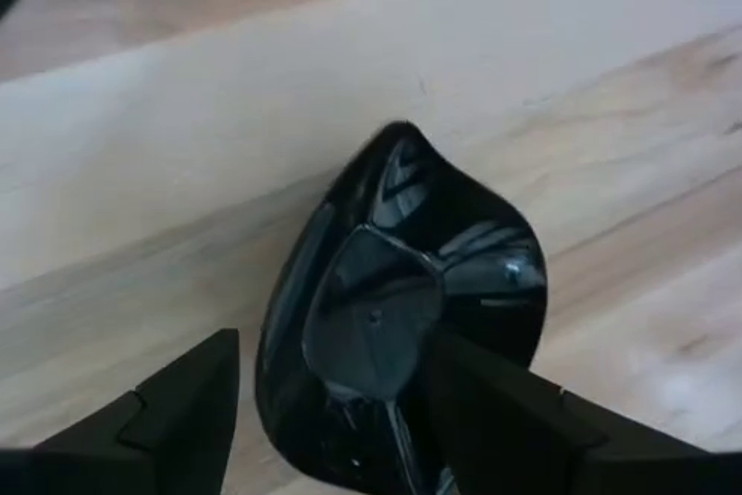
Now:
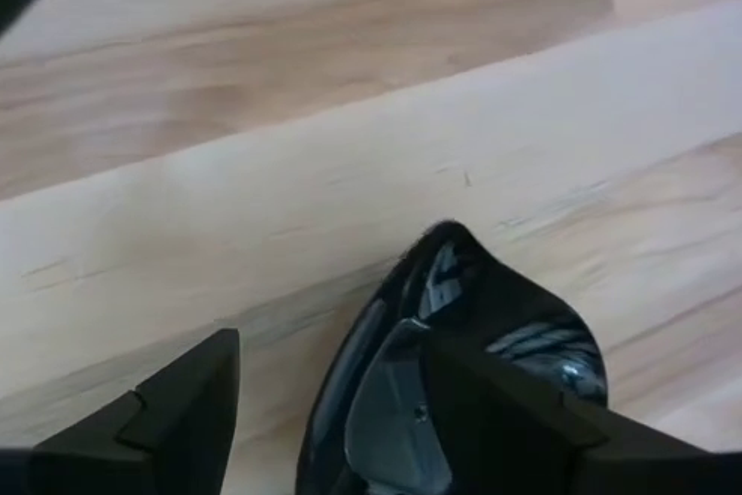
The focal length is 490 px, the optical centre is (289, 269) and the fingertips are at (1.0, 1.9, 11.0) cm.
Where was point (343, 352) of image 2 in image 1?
[296, 258]
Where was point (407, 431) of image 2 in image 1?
[362, 333]
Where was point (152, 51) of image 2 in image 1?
out of view
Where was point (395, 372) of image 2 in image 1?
[348, 275]
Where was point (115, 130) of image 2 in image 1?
[53, 28]
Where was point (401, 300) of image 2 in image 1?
[351, 201]
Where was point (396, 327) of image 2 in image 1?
[351, 234]
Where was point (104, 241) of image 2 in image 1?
[50, 147]
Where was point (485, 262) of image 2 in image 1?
[439, 166]
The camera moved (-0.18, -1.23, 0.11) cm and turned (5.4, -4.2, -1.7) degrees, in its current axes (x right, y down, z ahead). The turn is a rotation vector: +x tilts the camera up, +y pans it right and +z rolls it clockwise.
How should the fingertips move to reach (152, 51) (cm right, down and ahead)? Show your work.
In image 1: out of view, so can't triangulate
Estimated depth ~ 11.8 cm
Right of the camera = (x - centre x) * depth / focal length = (152 - 289) * 11.8 / 490 = -3.3 cm
Down from the camera = (y - centre y) * depth / focal length = (51 - 269) * 11.8 / 490 = -5.2 cm
From the fingertips = (right, down, depth) - fingertips = (-3.3, -5.2, 11.8) - (1.0, 1.9, 11.0) = (-4.3, -7.1, 0.8) cm
Between the fingers? no
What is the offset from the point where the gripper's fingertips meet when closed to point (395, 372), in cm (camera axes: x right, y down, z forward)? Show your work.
In image 1: (348, 275)
Lens distortion: small
With the camera's turn undone = (348, 275) rotated by (-5.4, 4.2, 1.7) degrees = (384, 324)
Parallax in y = 324 - 372 = -48 px
Pixels from centre = 324 - 269 = 55 px
Depth = (focal length * move down - pixels from centre * move ahead) / parallax = (490 * (-1.23) - 55 * 0.11) / (-48) = (-602.7 - 6.05) / (-48) = -608.75 / (-48) = 12.7 cm
Right of the camera = (x - centre x) * depth / focal length = (395 - 289) * 12.7 / 490 = 2.7 cm
Down from the camera = (y - centre y) * depth / focal length = (372 - 269) * 12.7 / 490 = 2.7 cm
From the fingertips = (right, down, depth) - fingertips = (2.7, 2.7, 12.7) - (1.0, 1.9, 11.0) = (1.7, 0.8, 1.7) cm
Between the fingers? maybe
